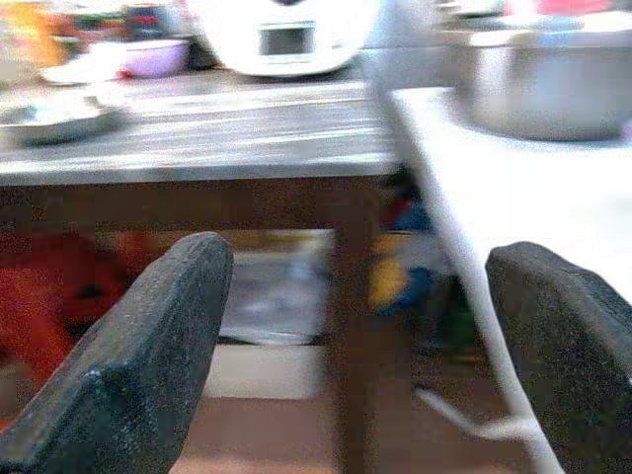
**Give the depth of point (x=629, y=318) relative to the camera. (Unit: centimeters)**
about 6.4cm

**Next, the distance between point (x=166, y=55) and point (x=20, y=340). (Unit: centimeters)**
about 64.1cm

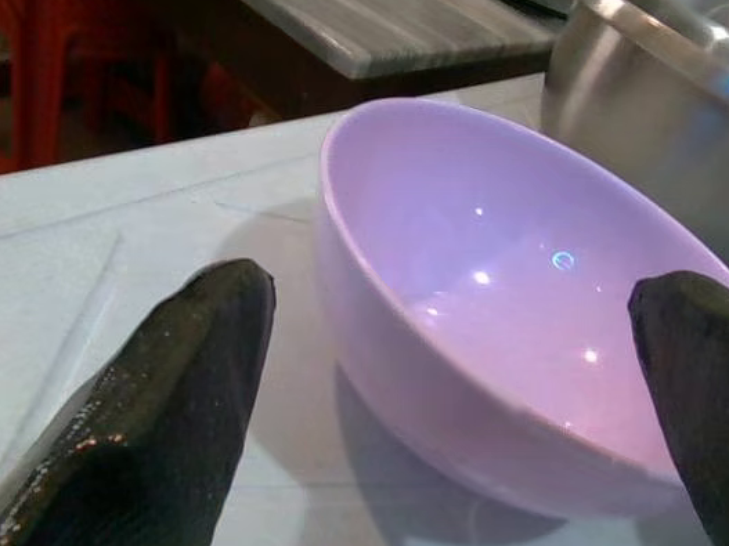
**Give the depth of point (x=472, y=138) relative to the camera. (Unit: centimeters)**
about 19.2cm

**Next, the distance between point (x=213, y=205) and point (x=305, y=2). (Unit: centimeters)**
about 26.1cm

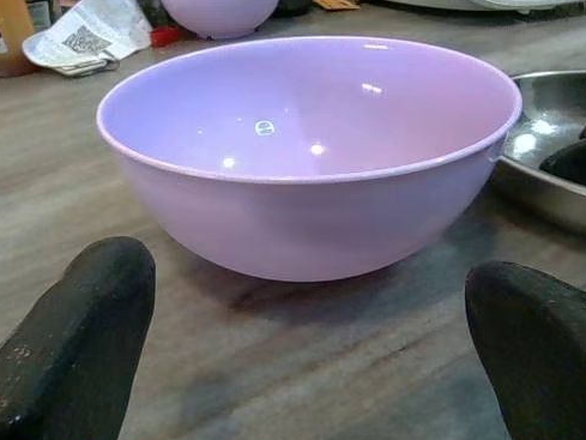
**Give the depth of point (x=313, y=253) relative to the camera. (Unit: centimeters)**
about 13.5cm

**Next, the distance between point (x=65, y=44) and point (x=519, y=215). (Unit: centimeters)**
about 43.0cm

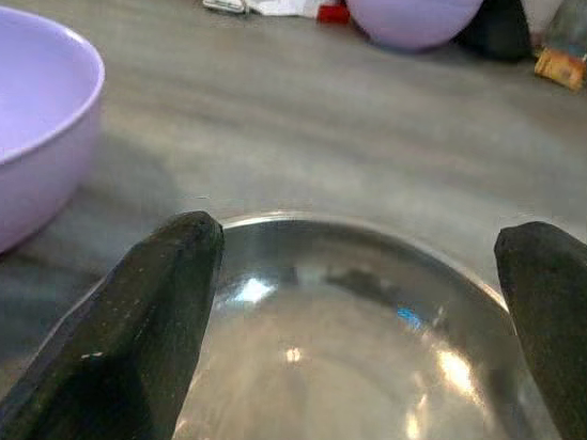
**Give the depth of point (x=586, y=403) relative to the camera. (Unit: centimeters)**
about 6.7cm

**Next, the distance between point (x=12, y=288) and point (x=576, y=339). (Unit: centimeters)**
about 17.9cm

